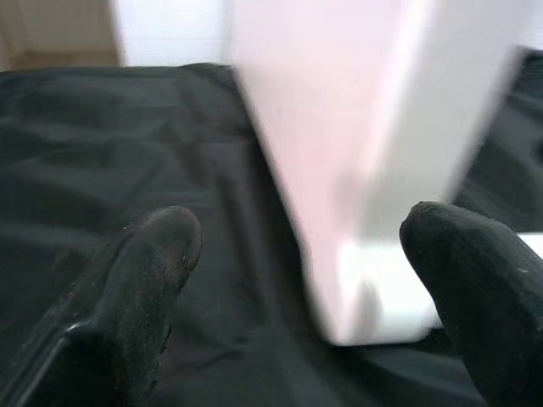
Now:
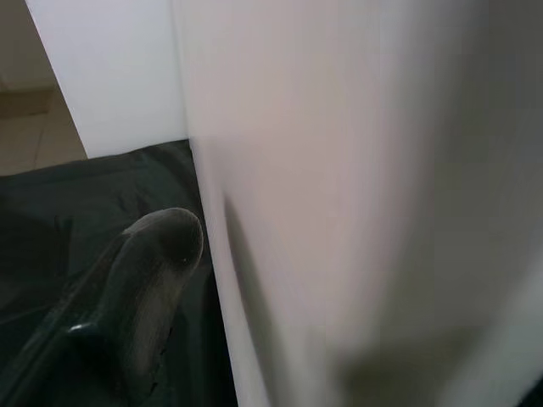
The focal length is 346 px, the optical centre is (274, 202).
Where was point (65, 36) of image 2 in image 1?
out of view
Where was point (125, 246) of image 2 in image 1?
on the gripper
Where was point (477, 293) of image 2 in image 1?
out of view
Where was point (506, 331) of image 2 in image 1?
out of view
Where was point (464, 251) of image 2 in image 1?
out of view
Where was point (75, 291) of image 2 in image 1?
on the gripper
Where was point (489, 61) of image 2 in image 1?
out of view
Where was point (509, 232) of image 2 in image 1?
out of view
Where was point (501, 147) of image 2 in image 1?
out of view
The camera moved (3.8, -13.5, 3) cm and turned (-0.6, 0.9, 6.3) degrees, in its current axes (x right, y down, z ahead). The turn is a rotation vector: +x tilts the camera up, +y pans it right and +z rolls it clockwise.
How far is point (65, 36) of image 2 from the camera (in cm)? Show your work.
In image 1: out of view, so can't triangulate
Estimated depth ≈ 41.7 cm
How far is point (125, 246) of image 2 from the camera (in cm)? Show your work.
In image 1: it moves with the camera, so can't triangulate
Estimated depth ≈ 6.9 cm
